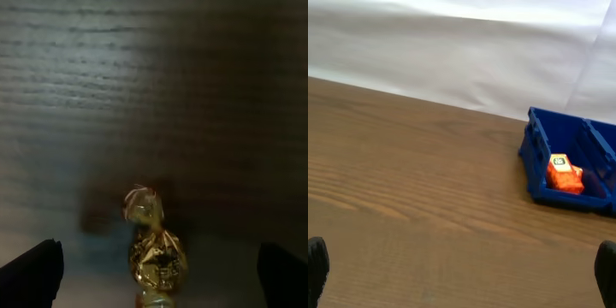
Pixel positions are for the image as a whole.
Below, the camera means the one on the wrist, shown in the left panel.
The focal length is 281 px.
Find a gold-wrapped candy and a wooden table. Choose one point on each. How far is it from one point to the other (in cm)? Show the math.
Gold-wrapped candy: pixel (154, 250), depth ≈ 10.3 cm
Wooden table: pixel (19, 102), depth ≈ 9.9 cm
Offset in the image plane ≈ 7.2 cm
Depth offset = 10.3 − 9.9 = 0.4 cm
Straight-line distance = √(offset in the image plane² + depth offset²) = √(7.2² + 0.4²) = 7.2 cm
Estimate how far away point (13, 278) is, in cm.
6.8
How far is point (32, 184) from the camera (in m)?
0.107
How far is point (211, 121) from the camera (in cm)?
9.8
